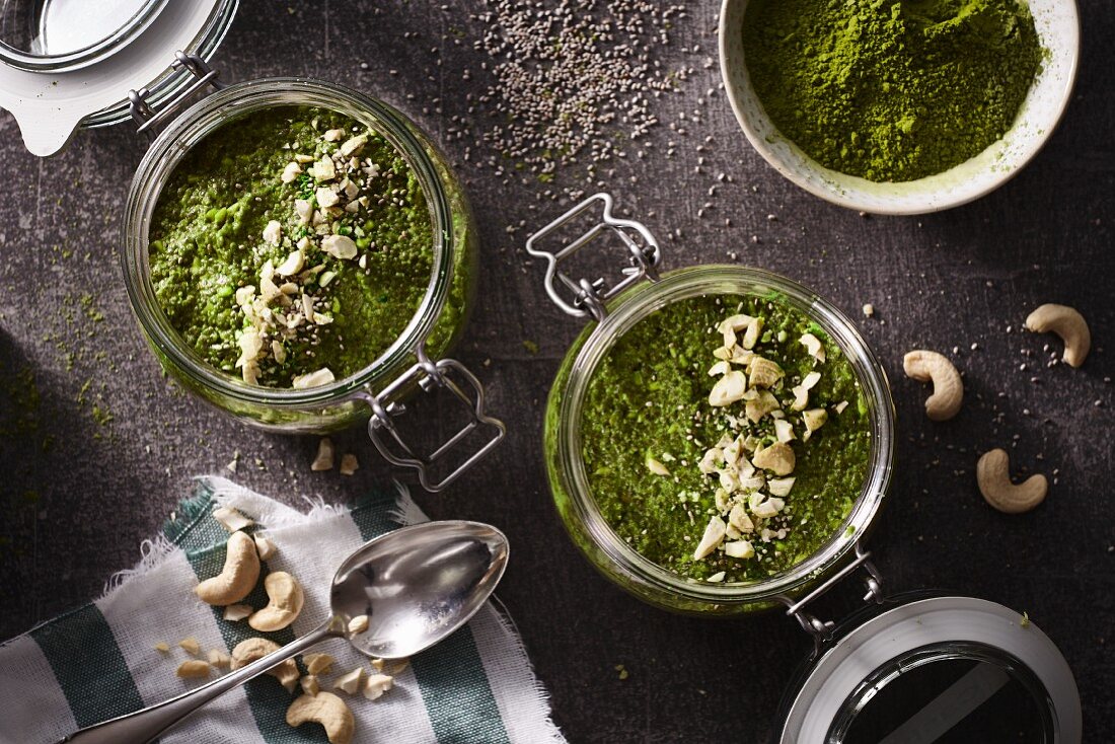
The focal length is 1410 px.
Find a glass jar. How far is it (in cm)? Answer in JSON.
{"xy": [575, 399], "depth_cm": 44.2}
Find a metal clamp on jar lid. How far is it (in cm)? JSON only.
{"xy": [431, 384], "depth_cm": 45.0}
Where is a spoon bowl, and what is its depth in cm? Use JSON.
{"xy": [417, 585], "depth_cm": 47.6}
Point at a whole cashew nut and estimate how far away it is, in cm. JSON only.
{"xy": [232, 574], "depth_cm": 47.4}
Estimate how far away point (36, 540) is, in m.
0.496
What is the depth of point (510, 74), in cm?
49.4
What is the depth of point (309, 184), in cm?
44.6
